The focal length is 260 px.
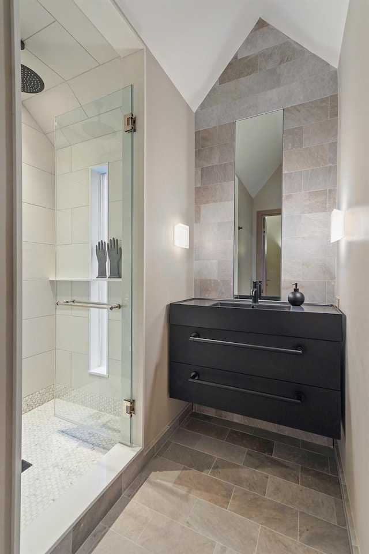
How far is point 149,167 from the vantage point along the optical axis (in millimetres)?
1642

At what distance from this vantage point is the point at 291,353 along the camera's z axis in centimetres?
151

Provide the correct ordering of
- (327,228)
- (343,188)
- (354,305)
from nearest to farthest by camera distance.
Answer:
1. (354,305)
2. (343,188)
3. (327,228)

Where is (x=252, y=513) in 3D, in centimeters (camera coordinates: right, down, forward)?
(33, 116, 129)

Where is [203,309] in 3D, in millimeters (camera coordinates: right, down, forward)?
(127, 221, 1787)

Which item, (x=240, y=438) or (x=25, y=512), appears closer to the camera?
(x=25, y=512)

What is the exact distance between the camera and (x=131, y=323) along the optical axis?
1620mm

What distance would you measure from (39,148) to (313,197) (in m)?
2.28

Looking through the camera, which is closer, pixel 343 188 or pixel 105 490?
pixel 105 490

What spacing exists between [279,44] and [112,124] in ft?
4.75

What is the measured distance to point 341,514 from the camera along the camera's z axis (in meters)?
1.29

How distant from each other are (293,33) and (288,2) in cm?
19

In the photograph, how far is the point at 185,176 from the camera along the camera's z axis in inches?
85.0

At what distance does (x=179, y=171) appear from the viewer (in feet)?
6.67

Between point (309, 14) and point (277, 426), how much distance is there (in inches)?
110

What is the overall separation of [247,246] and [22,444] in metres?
2.16

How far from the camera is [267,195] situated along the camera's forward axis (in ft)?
6.84

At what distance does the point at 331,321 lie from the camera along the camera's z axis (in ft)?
4.76

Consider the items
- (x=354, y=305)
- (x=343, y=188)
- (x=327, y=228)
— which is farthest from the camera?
(x=327, y=228)

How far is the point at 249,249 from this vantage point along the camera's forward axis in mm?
2154

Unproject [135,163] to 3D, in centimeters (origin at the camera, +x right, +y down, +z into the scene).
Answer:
(-30, -69, 160)

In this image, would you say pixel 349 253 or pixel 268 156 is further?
pixel 268 156

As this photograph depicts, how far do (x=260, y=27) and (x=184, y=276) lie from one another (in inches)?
79.2
